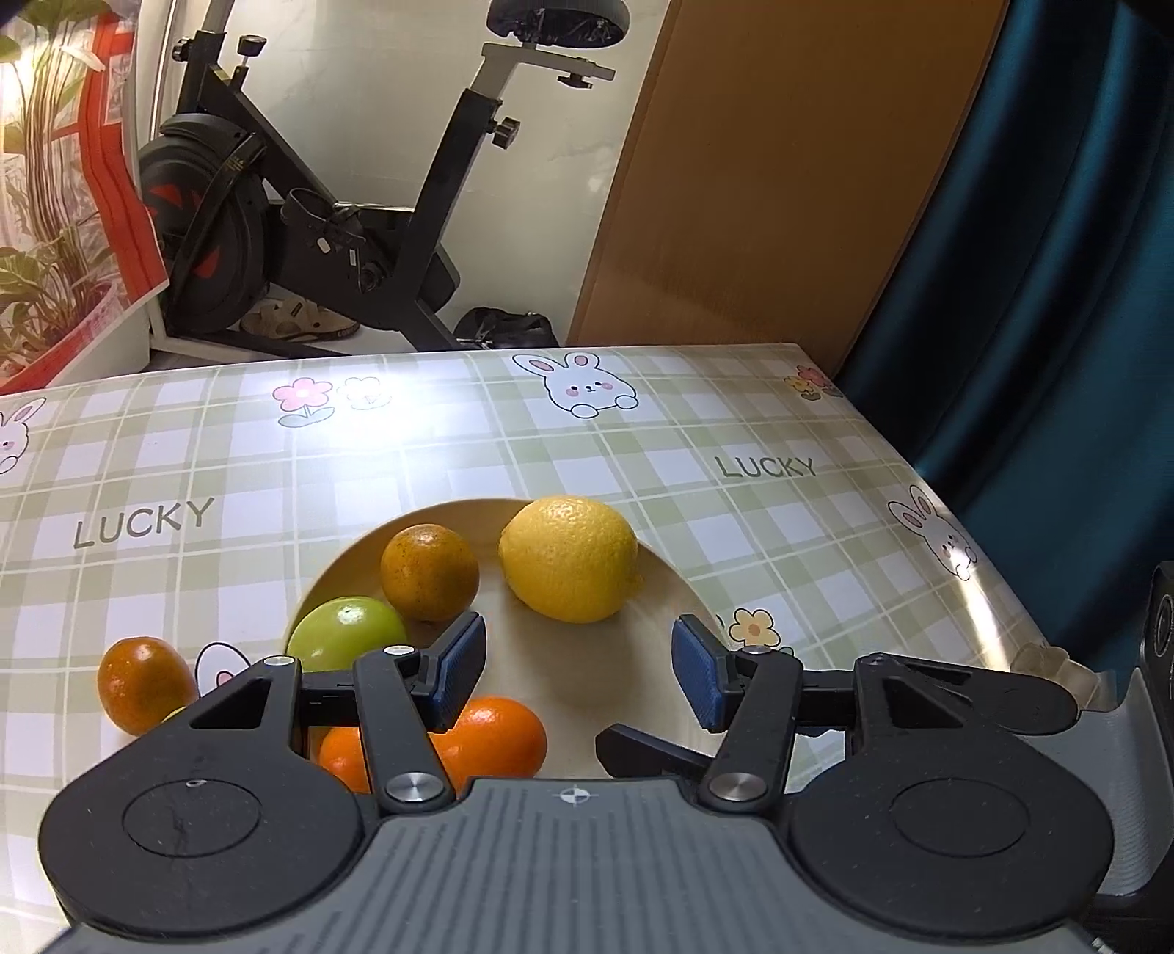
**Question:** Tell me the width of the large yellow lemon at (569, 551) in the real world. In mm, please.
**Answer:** 58

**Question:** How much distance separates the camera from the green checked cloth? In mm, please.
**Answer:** 239

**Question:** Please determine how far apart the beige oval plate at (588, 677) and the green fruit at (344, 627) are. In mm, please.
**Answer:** 108

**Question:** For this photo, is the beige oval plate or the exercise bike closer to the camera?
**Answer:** beige oval plate

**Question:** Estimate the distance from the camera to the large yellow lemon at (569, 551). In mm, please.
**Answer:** 220

